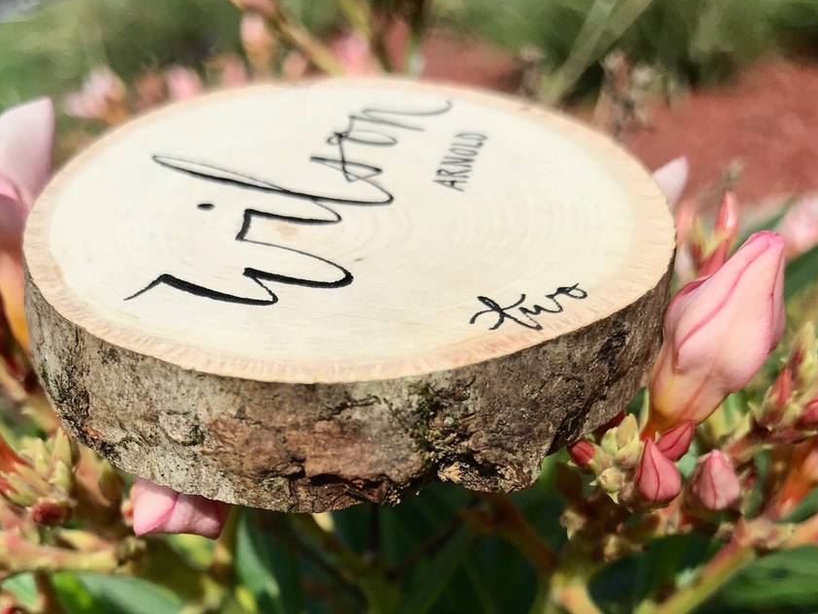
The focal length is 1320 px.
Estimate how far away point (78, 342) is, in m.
0.167
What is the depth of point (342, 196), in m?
0.194
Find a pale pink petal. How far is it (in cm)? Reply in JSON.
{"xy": [25, 145], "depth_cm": 19.7}
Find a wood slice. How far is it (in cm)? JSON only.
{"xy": [344, 292], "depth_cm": 17.3}
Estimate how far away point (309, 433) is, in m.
0.160
